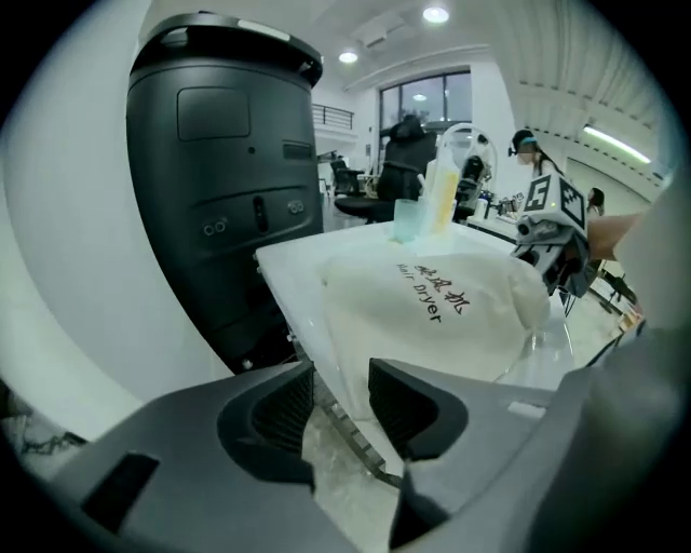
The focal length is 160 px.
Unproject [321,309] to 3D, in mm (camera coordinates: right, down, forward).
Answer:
(-25, 33, 169)

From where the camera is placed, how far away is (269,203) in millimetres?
373

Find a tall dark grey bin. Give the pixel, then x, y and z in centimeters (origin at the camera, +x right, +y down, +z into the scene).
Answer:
(227, 172), at (-24.9, -22.7, 26.6)

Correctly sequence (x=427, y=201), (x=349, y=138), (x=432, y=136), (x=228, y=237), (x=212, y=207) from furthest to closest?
1. (x=349, y=138)
2. (x=432, y=136)
3. (x=427, y=201)
4. (x=228, y=237)
5. (x=212, y=207)

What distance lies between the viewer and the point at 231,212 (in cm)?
30.7

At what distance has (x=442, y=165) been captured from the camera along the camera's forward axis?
36.1cm

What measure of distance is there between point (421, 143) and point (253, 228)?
1315 mm

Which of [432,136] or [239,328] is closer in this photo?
[239,328]

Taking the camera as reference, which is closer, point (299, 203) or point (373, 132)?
point (299, 203)

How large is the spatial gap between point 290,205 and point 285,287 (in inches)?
12.78

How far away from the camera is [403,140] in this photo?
1.06m

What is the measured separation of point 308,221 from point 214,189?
287mm

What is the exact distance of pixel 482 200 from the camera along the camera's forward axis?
0.79m

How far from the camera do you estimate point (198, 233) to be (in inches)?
10.58

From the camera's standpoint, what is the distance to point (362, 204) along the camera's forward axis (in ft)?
3.30

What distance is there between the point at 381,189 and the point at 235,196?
127.8 cm

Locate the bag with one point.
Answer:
(432,296)

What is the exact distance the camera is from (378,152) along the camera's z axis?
4511mm

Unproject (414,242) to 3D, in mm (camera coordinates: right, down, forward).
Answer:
(189, -98, 418)
